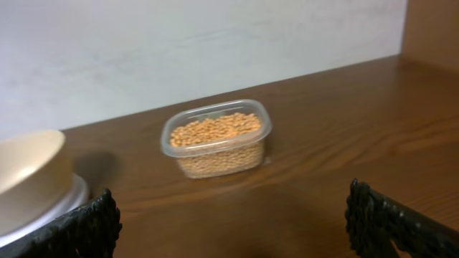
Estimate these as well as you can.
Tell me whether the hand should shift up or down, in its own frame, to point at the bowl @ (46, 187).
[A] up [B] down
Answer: B
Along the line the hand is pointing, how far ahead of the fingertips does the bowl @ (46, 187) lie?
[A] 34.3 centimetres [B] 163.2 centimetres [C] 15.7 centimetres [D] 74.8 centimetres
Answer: C
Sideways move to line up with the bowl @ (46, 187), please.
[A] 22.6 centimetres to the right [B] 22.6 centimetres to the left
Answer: B
